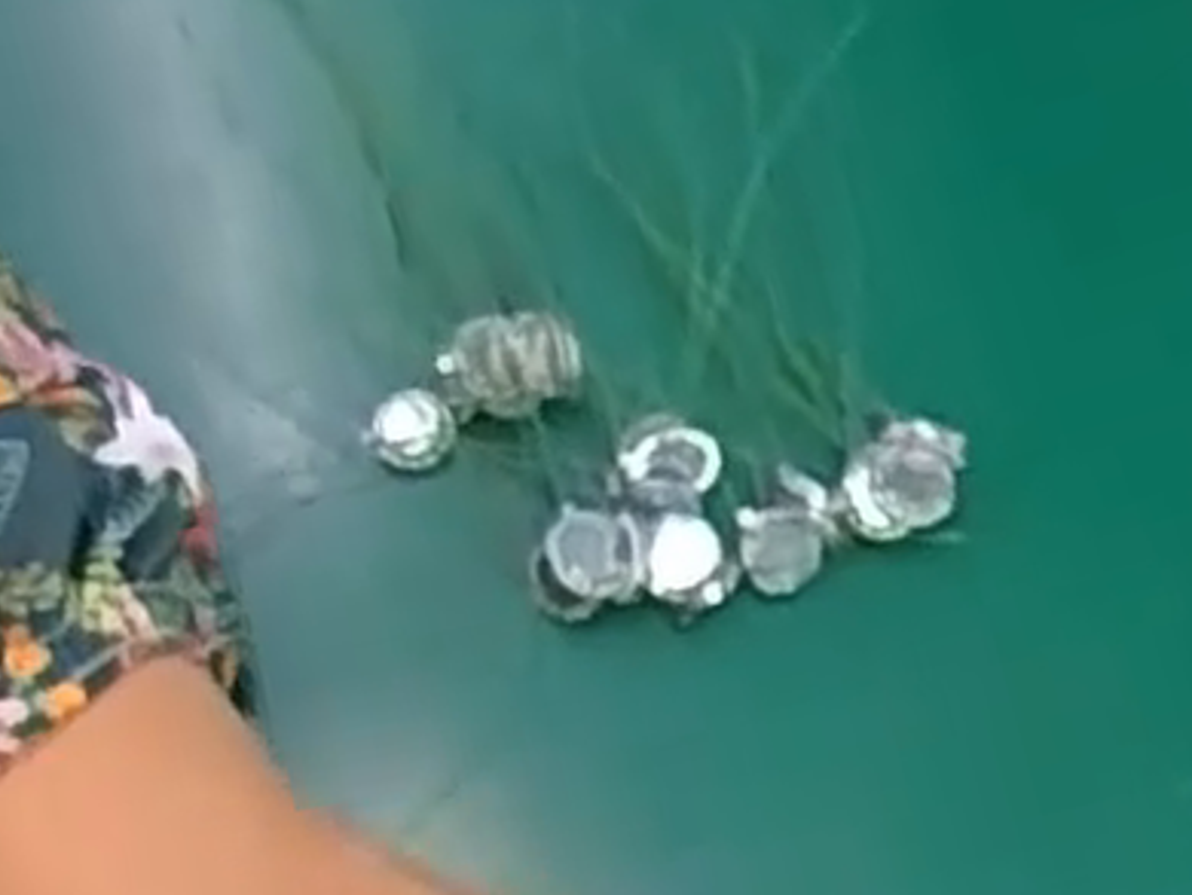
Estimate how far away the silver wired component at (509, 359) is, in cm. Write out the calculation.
Edge pixels: (433, 364), (585, 364)
True size ≈ 2.2 cm
Apparent size = 585 − 433 = 152 px
Focal length ≈ 2270 px
Distance from the camera = focal length × true size / apparent size = 2270 × 2.2 / 152 = 32.9 cm
